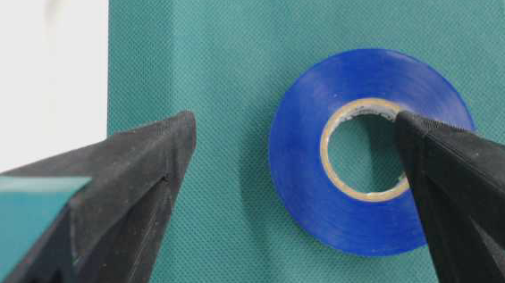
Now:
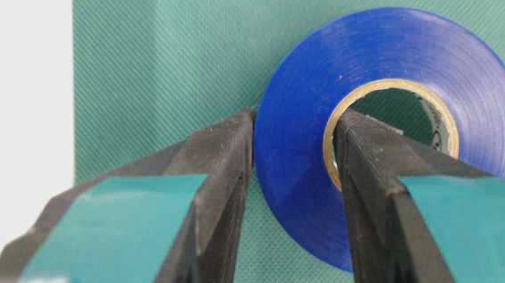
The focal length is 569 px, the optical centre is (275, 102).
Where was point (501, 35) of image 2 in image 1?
[448, 62]
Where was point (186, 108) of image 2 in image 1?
[198, 133]
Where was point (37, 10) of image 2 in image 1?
[82, 62]
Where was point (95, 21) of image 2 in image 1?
[127, 69]
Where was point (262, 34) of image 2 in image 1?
[257, 72]
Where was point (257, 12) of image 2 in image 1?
[253, 55]
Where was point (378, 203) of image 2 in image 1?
on the gripper
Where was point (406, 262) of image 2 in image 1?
on the gripper
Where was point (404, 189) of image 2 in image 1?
on the gripper
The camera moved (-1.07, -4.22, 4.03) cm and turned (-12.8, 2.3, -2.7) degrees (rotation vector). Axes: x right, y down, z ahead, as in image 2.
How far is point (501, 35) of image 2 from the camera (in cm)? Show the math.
In image 1: (448, 62)
Lens distortion: small
Corrected for the turn = (448, 62) rotated by (12.8, -2.3, 2.7) degrees = (434, -61)
Disparity in y = -61 − 35 = -96 px
Pixels from centre = -61 − 102 = -163 px
Depth = (focal length × move down − pixels from centre × move ahead) / disparity = (569 × (-4.22) − (-163) × 4.03) / (-96) = (-2401.18 − (-656.89)) / (-96) = -1744.29 / (-96) = 18.2 cm
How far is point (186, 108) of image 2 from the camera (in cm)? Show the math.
In image 1: (198, 133)
Lens distortion: small
Corrected for the turn = (198, 133) rotated by (12.8, -2.3, 2.7) degrees = (175, 0)
Disparity in y = 0 − 108 = -108 px
Pixels from centre = 0 − 102 = -102 px
Depth = (focal length × move down − pixels from centre × move ahead) / disparity = (569 × (-4.22) − (-102) × 4.03) / (-108) = (-2401.18 − (-411.06)) / (-108) = -1990.12 / (-108) = 18.4 cm
